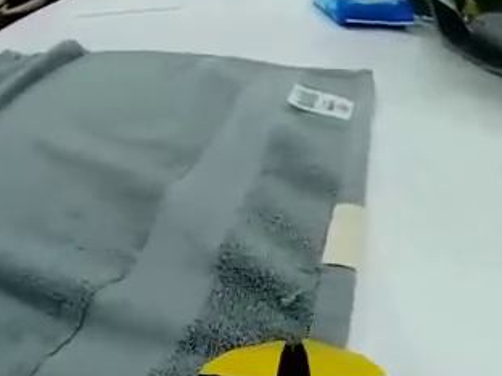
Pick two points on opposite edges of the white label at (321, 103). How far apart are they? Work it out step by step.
Actual span ≈ 4.7 cm
Edges: (289, 94), (351, 112)
Span in the image = √((351 - 289)² + (112 - 94)²) = 65 px
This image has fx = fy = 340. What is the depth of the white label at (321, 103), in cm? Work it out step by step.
Distance from the camera = focal length · actual span / span in the image = 340 · 4.7 / 65 = 24.6 cm
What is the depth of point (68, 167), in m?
0.178
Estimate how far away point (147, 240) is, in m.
0.146
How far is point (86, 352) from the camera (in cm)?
10.3
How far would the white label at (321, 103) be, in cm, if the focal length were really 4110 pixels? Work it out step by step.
Distance from the camera = focal length · actual span / span in the image = 4110 · 4.7 / 65 = 297.2 cm
